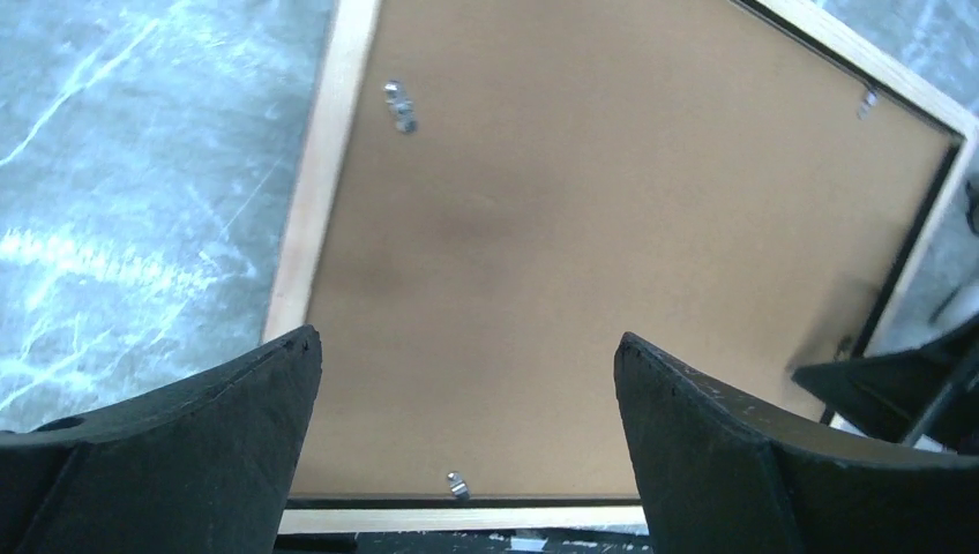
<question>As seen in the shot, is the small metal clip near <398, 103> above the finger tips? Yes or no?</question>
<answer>yes</answer>
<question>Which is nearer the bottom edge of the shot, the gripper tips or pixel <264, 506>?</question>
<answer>pixel <264, 506></answer>
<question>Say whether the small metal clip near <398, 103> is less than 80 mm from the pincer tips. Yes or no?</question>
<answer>no</answer>
